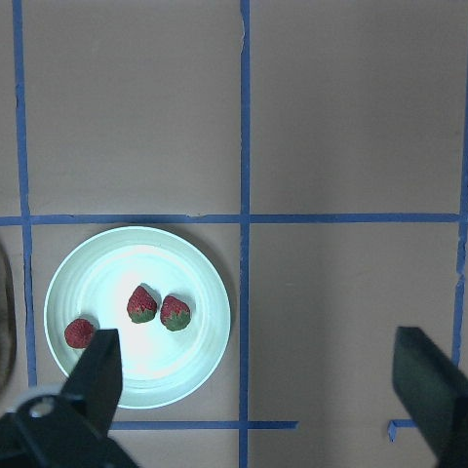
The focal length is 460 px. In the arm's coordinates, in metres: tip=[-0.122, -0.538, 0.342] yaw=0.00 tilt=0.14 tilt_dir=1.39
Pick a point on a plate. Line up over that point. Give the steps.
Plate: pixel (167, 365)
Where the gripper would land: (233, 245)
Error right in the image ~ -0.076 m
Error up in the image ~ -0.134 m
Image right, in the arm's axes = (cos(yaw), sin(yaw)) = (cos(0.00), sin(0.00)) = (1.000, 0.000)
Image up, in the arm's axes = (-sin(yaw), cos(yaw)) = (0.000, 1.000)
Move = error right * image right + error up * image up = -0.076 * (1.000, 0.000) + (-0.134) * (0.000, 1.000) = (-0.076, -0.134) m
Target = tip + move = (-0.122, -0.538) + (-0.076, -0.134) = (-0.198, -0.672) m
Distance to move = sqrt((-0.076)**2 + (-0.134)**2) = 0.154 m
Lined up before the move (within 0.02 m)? 0.154 >= 0.02, so no
